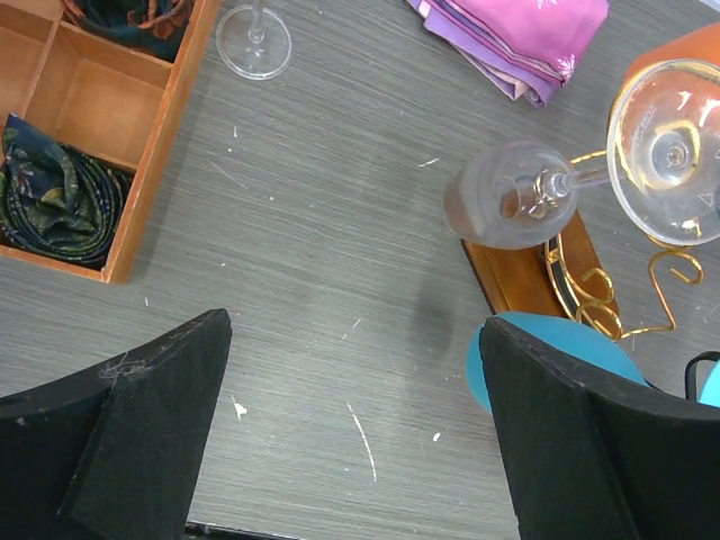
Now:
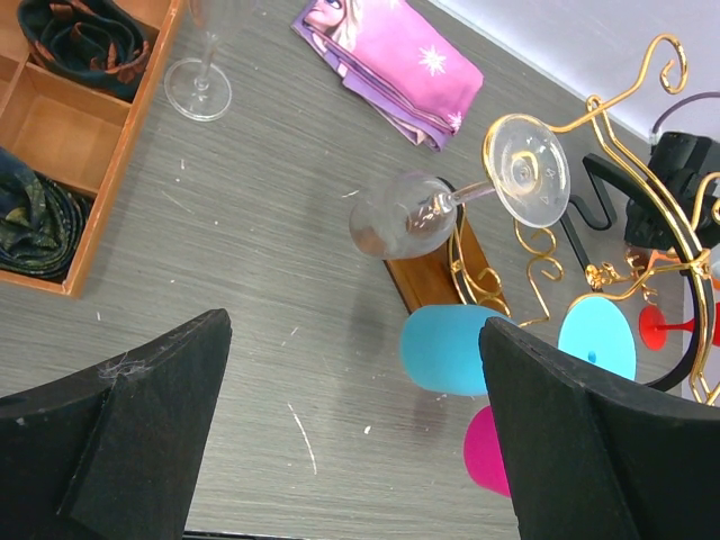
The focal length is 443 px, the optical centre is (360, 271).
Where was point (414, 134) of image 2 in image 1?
[511, 86]
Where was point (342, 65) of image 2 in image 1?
[424, 3]
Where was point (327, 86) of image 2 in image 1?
[405, 29]
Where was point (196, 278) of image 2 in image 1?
[248, 261]
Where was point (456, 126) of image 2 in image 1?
[567, 74]
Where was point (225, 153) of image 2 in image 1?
[283, 117]
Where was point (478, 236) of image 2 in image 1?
[585, 214]
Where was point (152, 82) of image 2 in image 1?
[198, 36]
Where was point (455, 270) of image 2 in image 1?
[551, 261]
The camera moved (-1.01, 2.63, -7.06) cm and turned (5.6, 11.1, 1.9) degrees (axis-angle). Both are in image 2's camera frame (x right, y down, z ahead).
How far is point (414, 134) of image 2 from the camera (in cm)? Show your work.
Same point in image 1: (511, 86)
Lens distortion: small
With the camera's turn undone = (511, 86) rotated by (-5.6, -11.1, -1.9) degrees = (412, 139)
Parallax in y = 139 - 134 = 5 px, too small to triangulate
Estimated depth ≈ 56.6 cm
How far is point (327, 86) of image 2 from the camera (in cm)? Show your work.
Same point in image 1: (405, 29)
Lens distortion: small
With the camera's turn undone = (405, 29) rotated by (-5.6, -11.1, -1.9) degrees = (312, 83)
Parallax in x = 312 - 327 = -15 px
Pixels from centre = 312 - 360 = -48 px
Depth = (focal length × move right - pixels from centre × move ahead) / parallax = (443 × (-1.01) - (-48) × (-7.06)) / (-15) = (-447.43 - 338.88) / (-15) = -786.31 / (-15) = 52.4 cm
